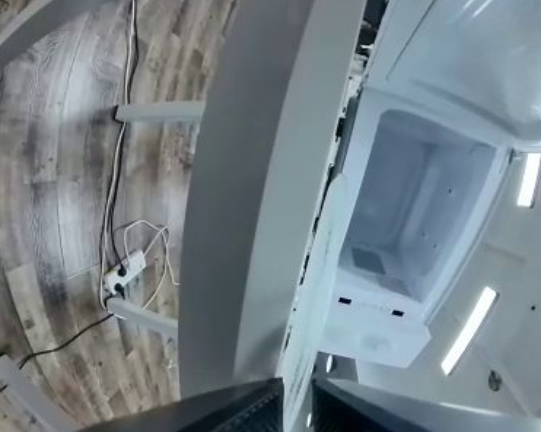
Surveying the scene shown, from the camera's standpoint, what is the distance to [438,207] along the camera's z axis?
38.4cm

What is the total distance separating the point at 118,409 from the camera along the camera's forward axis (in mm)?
726

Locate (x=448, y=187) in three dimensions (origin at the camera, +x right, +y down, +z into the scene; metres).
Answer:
(0.340, -0.074, 0.358)

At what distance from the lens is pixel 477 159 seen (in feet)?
0.847

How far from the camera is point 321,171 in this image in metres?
0.083

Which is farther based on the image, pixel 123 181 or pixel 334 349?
pixel 123 181

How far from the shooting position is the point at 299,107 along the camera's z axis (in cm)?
8.4

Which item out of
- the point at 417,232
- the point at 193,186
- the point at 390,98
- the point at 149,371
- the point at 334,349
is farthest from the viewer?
the point at 149,371

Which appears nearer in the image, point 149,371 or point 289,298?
point 289,298

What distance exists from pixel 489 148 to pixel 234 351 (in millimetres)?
391

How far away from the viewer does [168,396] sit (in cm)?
113.7

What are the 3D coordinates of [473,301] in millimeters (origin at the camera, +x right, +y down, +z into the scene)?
(3125, 1153, 2379)

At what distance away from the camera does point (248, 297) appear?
8.9 cm

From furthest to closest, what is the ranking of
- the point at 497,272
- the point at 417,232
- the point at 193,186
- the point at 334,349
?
the point at 497,272
the point at 417,232
the point at 334,349
the point at 193,186

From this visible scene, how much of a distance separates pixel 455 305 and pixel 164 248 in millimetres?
4167

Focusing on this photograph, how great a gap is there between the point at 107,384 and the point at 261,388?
3.821 feet

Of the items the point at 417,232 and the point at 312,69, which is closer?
the point at 312,69

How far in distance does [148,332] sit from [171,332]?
0.470 meters

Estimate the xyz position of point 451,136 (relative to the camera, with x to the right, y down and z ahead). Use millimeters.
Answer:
(297, -154, 308)

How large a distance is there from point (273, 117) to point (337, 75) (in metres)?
0.030

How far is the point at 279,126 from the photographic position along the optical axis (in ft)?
0.284

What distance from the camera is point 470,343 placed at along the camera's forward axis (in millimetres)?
1561

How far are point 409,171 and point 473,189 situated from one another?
22.7cm
